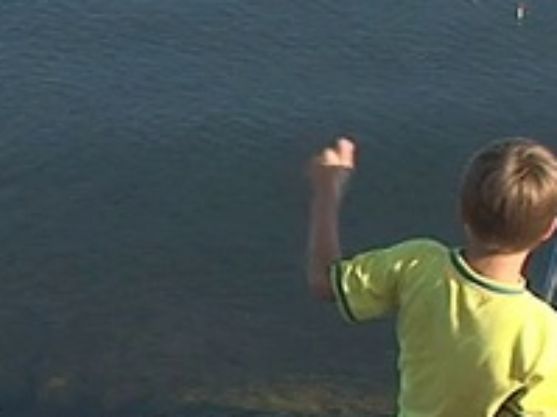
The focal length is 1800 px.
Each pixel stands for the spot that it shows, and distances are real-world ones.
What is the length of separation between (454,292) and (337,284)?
261mm

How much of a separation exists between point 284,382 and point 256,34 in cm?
193

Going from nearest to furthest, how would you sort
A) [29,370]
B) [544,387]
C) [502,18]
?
[544,387], [29,370], [502,18]

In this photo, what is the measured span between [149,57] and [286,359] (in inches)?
69.3

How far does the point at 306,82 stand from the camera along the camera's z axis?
21.9 feet

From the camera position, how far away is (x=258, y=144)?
6326 mm

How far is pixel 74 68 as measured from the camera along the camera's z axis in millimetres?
6771

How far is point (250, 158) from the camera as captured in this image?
6262 millimetres

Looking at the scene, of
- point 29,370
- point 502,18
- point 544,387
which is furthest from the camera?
point 502,18

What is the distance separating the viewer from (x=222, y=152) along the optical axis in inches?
248

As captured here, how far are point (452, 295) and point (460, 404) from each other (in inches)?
10.2

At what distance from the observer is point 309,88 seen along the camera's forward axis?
6626 millimetres

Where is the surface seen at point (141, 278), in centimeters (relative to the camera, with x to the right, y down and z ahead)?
(-44, 22, 579)

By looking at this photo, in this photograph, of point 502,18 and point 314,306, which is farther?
point 502,18

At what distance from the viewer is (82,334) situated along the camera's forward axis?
18.4ft

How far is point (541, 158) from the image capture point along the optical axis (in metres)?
3.61

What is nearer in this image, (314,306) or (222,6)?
(314,306)

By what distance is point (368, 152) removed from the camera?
6254 mm

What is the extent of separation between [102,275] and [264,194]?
0.66m

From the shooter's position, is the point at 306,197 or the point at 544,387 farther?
the point at 306,197

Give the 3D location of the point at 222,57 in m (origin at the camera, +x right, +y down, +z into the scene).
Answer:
(-0.21, -0.57, 6.81)

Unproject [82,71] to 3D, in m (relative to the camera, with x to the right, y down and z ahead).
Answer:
(-0.73, -0.52, 6.75)

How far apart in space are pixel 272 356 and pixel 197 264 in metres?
0.50
